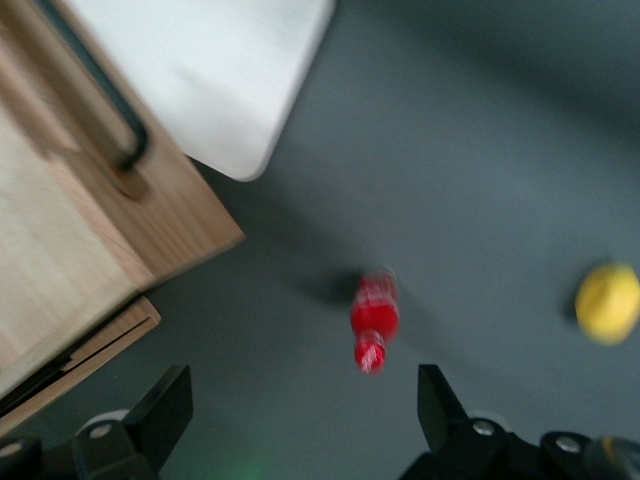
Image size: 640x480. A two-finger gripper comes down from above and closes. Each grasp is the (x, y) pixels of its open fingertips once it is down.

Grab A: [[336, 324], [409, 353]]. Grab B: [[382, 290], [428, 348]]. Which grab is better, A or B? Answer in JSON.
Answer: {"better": "A", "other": "misses"}

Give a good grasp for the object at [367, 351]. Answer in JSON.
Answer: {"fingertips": [[346, 332], [398, 339]]}

